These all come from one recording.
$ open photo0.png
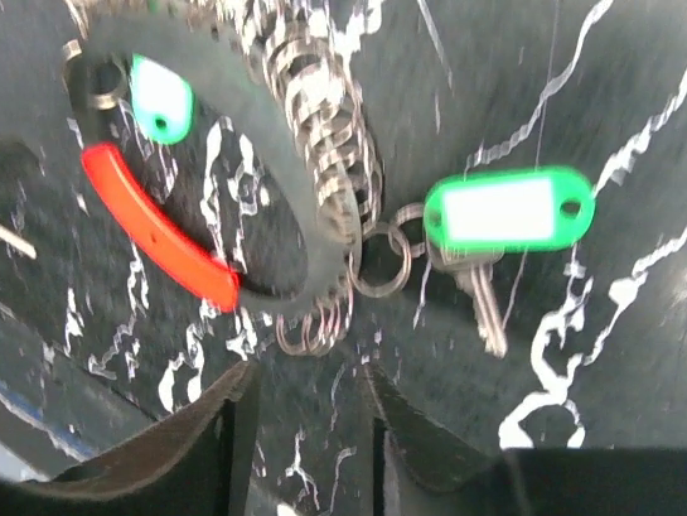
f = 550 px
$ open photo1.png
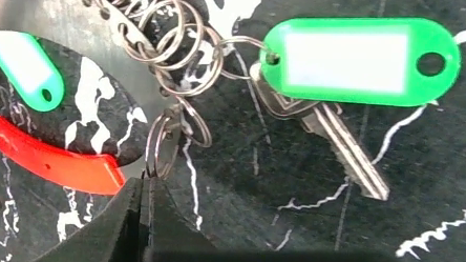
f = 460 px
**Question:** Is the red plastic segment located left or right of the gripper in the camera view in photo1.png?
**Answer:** left

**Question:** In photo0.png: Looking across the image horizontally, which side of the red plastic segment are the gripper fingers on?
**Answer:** right

